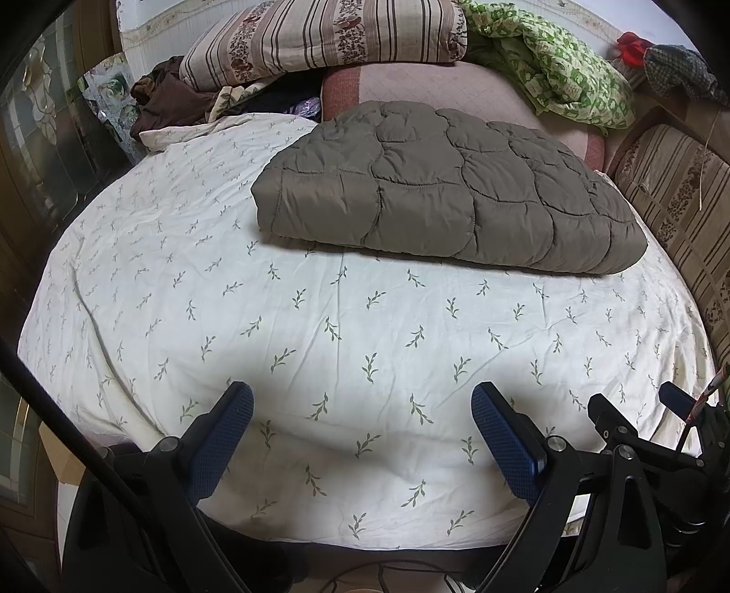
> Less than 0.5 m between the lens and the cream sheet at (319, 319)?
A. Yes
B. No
A
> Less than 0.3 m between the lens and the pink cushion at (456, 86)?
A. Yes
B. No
B
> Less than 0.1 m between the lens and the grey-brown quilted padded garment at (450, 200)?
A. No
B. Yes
A
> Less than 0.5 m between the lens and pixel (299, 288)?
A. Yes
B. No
A
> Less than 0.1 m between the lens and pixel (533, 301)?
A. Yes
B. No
B
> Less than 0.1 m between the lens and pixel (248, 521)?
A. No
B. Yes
A
